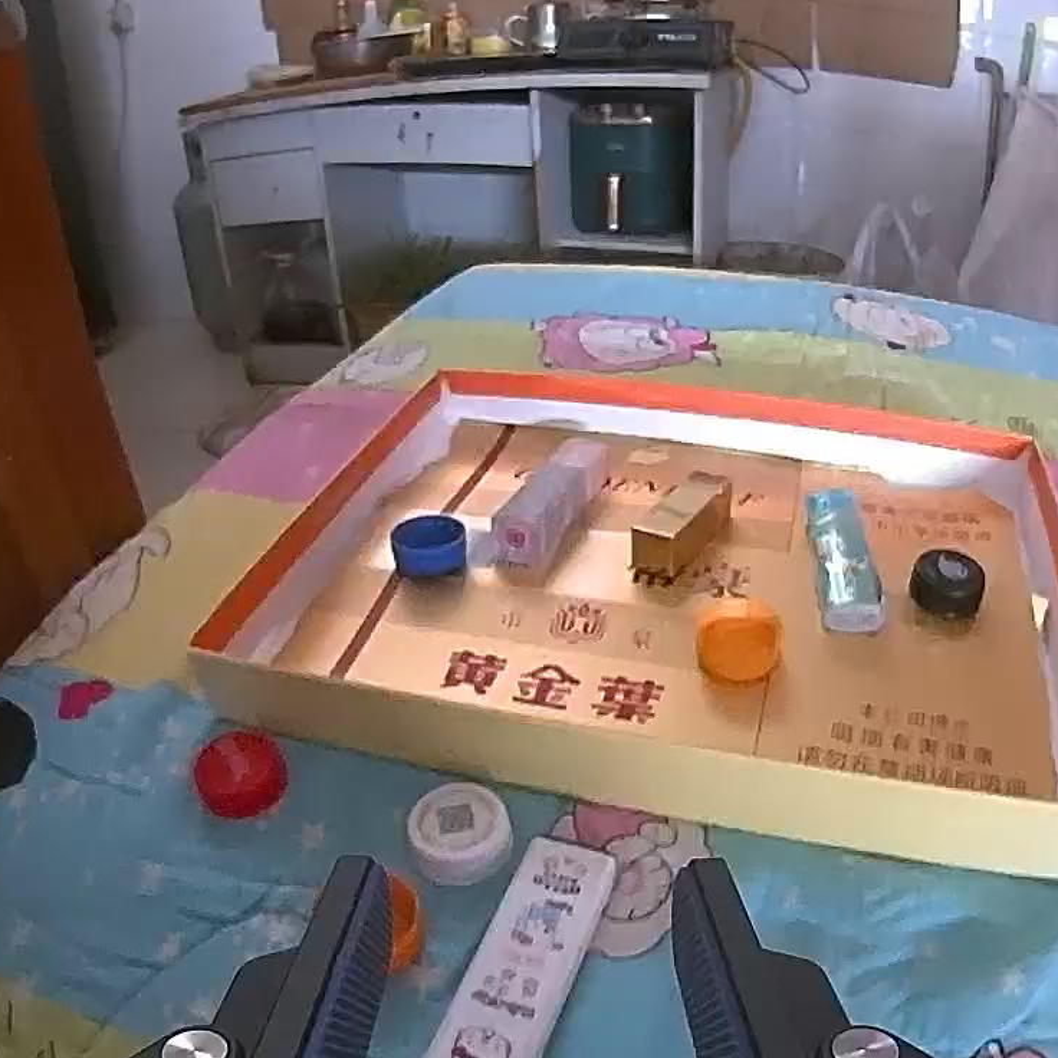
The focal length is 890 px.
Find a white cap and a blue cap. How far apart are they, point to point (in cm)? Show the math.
White cap: pixel (459, 833), depth ≈ 24.7 cm
Blue cap: pixel (430, 545), depth ≈ 35.6 cm
Gap in the image plane ≈ 9.6 cm
Depth gap = 35.6 - 24.7 = 10.9 cm
Total distance = √(gap in the image plane² + depth gap²) = √(9.6² + 10.9²) = 14.5 cm
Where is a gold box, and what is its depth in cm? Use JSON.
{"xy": [682, 526], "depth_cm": 33.3}
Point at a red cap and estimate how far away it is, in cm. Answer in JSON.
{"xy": [240, 775], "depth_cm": 26.7}
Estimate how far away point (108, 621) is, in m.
0.345
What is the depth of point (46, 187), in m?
0.305
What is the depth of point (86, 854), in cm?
25.6
